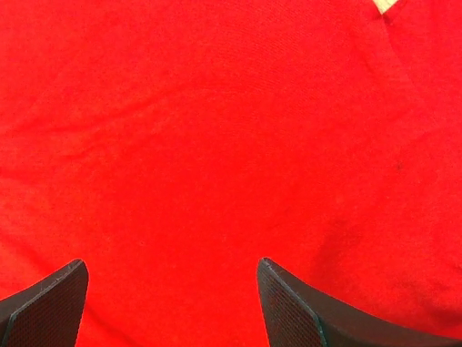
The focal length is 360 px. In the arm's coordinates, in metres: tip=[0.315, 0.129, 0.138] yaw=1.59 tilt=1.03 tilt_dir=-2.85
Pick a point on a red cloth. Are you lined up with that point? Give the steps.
Red cloth: pixel (166, 143)
Where the gripper would land if lowered vertically: (246, 262)
Gap right in the image ≈ -0.062 m
Gap up in the image ≈ 0.096 m
Image right, in the arm's axes = (cos(yaw), sin(yaw)) = (cos(1.59), sin(1.59)) = (-0.019, 1.000)
Image up, in the arm's axes = (-sin(yaw), cos(yaw)) = (-1.000, -0.019)
Move = gap right · image right + gap up · image up = -0.062 · (-0.019, 1.000) + 0.096 · (-1.000, -0.019) = (-0.095, -0.064) m
Goal = tip + move = (0.315, 0.129) + (-0.095, -0.064) = (0.220, 0.065) m
Distance to move = √((-0.095)² + (-0.064)²) = 0.115 m
Lined up (within 0.02 m)? 0.115 ≥ 0.02, so no
